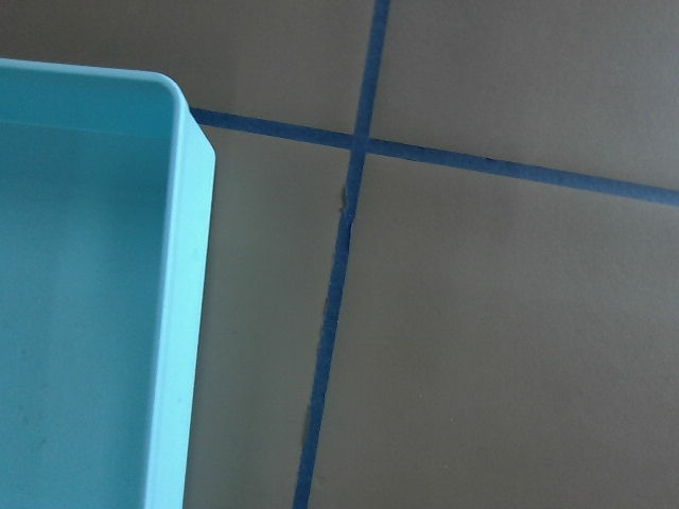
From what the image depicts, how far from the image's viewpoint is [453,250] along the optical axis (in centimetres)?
33.4

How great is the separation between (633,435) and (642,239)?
135mm

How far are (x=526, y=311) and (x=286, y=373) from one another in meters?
0.169

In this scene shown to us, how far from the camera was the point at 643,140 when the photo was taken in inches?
13.14

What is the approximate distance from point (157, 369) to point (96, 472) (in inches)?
6.22

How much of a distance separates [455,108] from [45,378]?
33.1 cm

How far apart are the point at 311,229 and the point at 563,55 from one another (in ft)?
0.682

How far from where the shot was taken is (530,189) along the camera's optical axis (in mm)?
333

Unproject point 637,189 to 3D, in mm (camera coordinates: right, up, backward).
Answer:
(202, 43, -334)

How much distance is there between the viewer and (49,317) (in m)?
0.328

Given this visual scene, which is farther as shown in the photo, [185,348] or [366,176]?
[366,176]

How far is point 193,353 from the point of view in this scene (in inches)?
12.62

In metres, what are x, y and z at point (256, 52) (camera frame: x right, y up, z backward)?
(-0.057, 0.135, -0.330)

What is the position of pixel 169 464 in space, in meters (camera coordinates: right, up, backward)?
(-0.097, -0.119, -0.276)

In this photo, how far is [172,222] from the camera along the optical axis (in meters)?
0.227

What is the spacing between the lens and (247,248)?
0.332 metres

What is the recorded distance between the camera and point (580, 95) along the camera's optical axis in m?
0.333

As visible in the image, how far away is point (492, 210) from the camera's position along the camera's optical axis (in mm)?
333

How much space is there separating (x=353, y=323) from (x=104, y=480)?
19.9cm

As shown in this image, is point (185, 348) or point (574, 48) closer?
point (185, 348)
